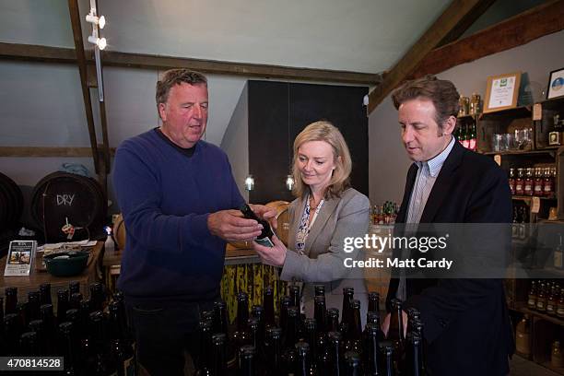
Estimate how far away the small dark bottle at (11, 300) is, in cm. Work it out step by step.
Edges: (10, 287), (11, 313)
Physical size ~ 9.6 cm
Size in the image = sqrt((11 - 10)**2 + (313 - 287)**2) = 26 px
Focal length ~ 400 px
Distance = focal length * physical size / size in the image = 400 * 9.6 / 26 = 147.7 cm
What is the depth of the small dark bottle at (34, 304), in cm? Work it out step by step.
Edges: (32, 291), (35, 319)
Physical size ~ 9.5 cm
Size in the image = sqrt((35 - 32)**2 + (319 - 291)**2) = 28 px
Distance = focal length * physical size / size in the image = 400 * 9.5 / 28 = 135.7 cm
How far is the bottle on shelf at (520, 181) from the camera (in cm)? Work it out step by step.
Edges: (520, 167), (519, 195)
Physical size ~ 25.6 cm
Size in the image = sqrt((520 - 519)**2 + (195 - 167)**2) = 28 px
Distance = focal length * physical size / size in the image = 400 * 25.6 / 28 = 365.7 cm
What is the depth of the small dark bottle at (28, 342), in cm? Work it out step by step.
Edges: (29, 331), (29, 356)
Physical size ~ 6.2 cm
Size in the image = 356 - 331 = 25 px
Distance = focal length * physical size / size in the image = 400 * 6.2 / 25 = 99.2 cm
